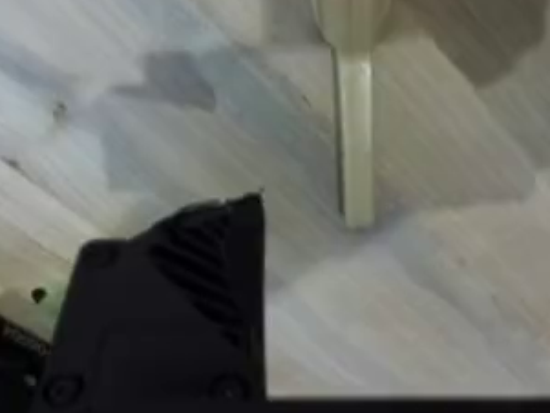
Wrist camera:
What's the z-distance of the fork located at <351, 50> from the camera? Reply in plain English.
Depth: 222 millimeters.
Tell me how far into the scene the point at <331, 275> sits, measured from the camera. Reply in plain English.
279 millimeters.
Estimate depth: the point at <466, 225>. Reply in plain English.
Depth: 274 millimeters.
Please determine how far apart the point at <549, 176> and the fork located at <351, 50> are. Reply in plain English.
I get 102 millimeters.
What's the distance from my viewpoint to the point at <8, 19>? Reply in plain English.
I'd estimate 203 millimeters.
